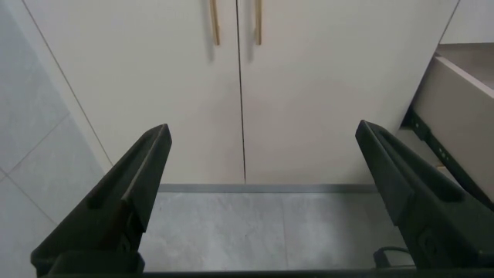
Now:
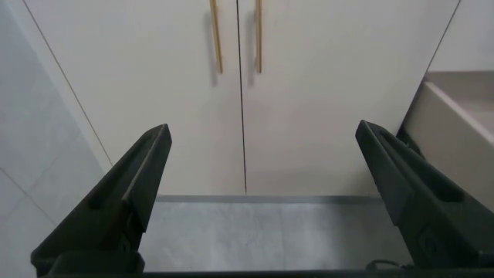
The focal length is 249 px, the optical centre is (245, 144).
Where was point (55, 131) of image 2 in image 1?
[41, 111]
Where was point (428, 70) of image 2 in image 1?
[441, 43]
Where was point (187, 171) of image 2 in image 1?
[183, 157]
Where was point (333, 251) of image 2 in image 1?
[336, 242]
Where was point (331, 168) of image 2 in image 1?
[335, 154]
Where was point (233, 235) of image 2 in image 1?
[232, 226]
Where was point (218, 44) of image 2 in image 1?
[214, 12]
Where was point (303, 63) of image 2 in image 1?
[306, 35]
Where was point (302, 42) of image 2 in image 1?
[305, 11]
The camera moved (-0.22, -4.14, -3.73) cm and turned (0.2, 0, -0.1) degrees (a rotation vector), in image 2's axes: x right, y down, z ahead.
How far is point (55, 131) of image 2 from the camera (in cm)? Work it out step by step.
Same point in image 1: (41, 111)
Lens distortion: too large to triangulate
Estimated depth: about 57.4 cm
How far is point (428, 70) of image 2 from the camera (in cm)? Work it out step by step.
Same point in image 1: (441, 43)
Lens distortion: too large to triangulate
Estimated depth: about 52.1 cm
